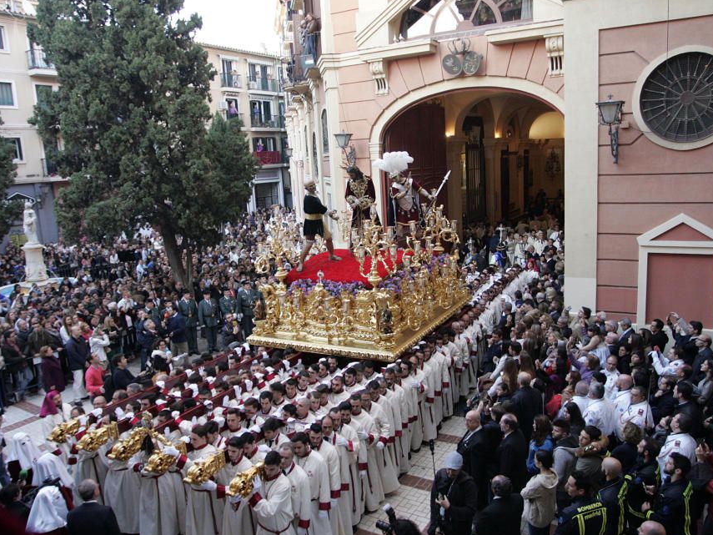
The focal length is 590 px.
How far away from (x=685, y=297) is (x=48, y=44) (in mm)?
17441

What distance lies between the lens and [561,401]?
7.31 meters

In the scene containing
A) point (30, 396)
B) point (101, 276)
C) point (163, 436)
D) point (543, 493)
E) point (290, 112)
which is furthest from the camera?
point (290, 112)

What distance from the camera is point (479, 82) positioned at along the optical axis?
1508 centimetres

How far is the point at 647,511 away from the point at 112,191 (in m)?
16.0

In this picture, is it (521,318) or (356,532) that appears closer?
(356,532)

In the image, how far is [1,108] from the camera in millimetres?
29443

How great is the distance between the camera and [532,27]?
45.4 feet

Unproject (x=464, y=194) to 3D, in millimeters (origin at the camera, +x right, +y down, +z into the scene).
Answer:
(4063, -2721, 21925)

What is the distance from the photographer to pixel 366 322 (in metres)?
10.2

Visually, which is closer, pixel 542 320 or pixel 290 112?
pixel 542 320

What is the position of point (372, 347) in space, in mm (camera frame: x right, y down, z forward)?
(270, 1358, 9971)

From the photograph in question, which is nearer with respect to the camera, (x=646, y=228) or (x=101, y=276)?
(x=646, y=228)

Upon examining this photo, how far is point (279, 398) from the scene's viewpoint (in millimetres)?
7869

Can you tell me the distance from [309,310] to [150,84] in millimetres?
9672

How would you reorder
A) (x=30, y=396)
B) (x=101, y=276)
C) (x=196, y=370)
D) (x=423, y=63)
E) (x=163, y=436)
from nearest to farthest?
1. (x=163, y=436)
2. (x=196, y=370)
3. (x=30, y=396)
4. (x=423, y=63)
5. (x=101, y=276)

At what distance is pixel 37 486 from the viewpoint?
6.65 m

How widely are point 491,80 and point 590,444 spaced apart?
1141 cm

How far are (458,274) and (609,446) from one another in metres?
6.57

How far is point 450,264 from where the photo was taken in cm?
1258

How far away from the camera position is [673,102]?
1020cm

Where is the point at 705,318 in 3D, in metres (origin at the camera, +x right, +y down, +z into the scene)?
(6.19, 0.90, 10.37)

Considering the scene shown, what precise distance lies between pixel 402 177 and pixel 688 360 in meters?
6.38
